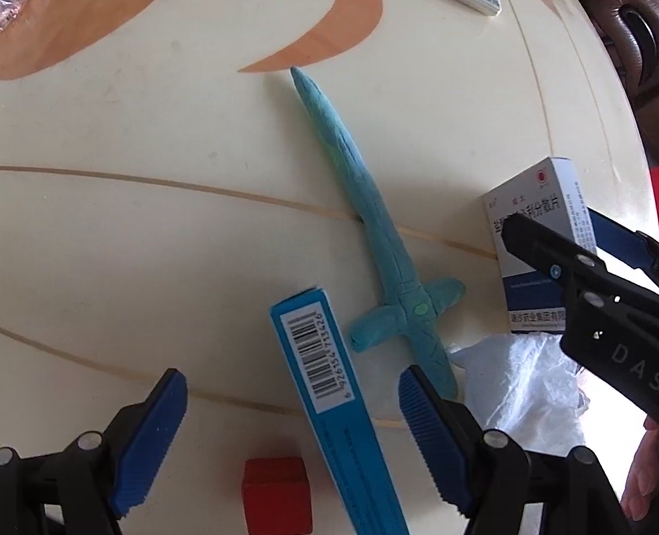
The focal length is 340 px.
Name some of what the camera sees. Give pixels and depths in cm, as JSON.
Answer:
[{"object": "teal toy sword", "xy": [366, 219], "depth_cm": 16.3}, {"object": "long blue box", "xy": [334, 411], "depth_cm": 9.6}, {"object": "small red cube", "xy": [277, 503], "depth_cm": 11.5}]

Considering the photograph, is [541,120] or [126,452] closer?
[126,452]

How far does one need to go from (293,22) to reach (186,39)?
2.86 inches

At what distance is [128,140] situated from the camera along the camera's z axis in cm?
15.6

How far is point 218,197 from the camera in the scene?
16.0 centimetres

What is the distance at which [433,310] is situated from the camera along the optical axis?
0.157 m

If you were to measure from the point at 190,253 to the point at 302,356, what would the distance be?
0.291 feet

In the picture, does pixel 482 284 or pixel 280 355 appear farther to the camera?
pixel 482 284

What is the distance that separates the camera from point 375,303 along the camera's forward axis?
167 mm

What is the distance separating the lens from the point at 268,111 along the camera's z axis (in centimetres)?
17.3

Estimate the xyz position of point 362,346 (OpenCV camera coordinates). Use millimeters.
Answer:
(15, 36, 151)

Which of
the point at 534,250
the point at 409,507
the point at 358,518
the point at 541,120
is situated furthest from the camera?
the point at 541,120

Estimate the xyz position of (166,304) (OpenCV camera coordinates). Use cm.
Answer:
(-7.7, 1.7, 14.8)

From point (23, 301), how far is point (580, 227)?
29.0 cm

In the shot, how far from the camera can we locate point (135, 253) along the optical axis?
148mm

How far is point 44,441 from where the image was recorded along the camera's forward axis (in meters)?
0.121

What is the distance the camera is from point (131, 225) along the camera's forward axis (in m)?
0.150

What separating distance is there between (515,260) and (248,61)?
19.3 centimetres
